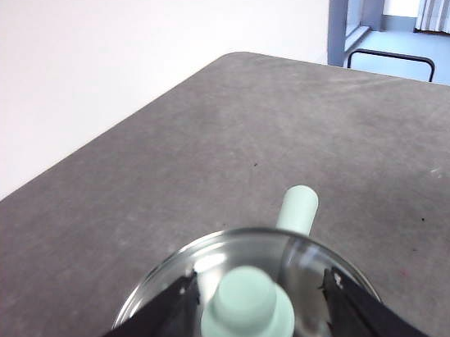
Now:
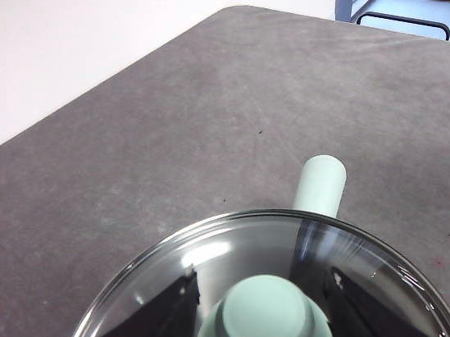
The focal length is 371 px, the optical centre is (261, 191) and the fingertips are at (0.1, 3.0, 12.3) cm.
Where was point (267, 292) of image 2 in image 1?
[248, 277]
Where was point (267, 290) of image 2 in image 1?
[248, 276]
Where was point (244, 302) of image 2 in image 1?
[232, 282]
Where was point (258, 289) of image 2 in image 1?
[242, 274]
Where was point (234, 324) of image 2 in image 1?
[227, 296]
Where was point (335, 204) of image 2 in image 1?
[309, 225]
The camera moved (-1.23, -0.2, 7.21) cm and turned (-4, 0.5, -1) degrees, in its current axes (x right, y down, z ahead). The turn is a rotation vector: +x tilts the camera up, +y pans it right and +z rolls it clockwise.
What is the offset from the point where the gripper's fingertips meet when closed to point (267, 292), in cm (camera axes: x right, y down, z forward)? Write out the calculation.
Same point in image 1: (248, 277)
Lens distortion: small
Without the rotation = (248, 277) rotated by (4, -0.5, 1) degrees = (244, 250)
Disparity in y = 250 - 292 = -42 px
Pixels from centre = 250 - 191 = 59 px
Depth = (focal length * move down - pixels from centre * move ahead) / disparity = (371 * (-0.2) - 59 * 7.21) / (-42) = (-74.2 - 425.39) / (-42) = -499.59 / (-42) = 11.9 cm
Right of the camera = (x - centre x) * depth / focal length = (267 - 261) * 11.9 / 371 = 0.2 cm
Down from the camera = (y - centre y) * depth / focal length = (292 - 191) * 11.9 / 371 = 3.2 cm
From the fingertips = (right, down, depth) - fingertips = (0.2, 3.2, 11.9) - (0.1, 3.0, 12.3) = (0.1, 0.2, -0.4) cm
Between the fingers? yes
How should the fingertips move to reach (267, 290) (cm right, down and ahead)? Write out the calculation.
Same point in image 1: (248, 276)
Lens distortion: small
Without the rotation = (248, 276) rotated by (4, -0.5, 1) degrees = (244, 249)
Disparity in y = 249 - 290 = -41 px
Pixels from centre = 249 - 191 = 58 px
Depth = (focal length * move down - pixels from centre * move ahead) / disparity = (371 * (-0.2) - 58 * 7.21) / (-41) = (-74.2 - 418.18) / (-41) = -492.38 / (-41) = 12.0 cm
Right of the camera = (x - centre x) * depth / focal length = (267 - 261) * 12.0 / 371 = 0.2 cm
Down from the camera = (y - centre y) * depth / focal length = (290 - 191) * 12.0 / 371 = 3.2 cm
From the fingertips = (right, down, depth) - fingertips = (0.2, 3.2, 12.0) - (0.1, 3.0, 12.3) = (0.1, 0.2, -0.3) cm
Between the fingers? yes
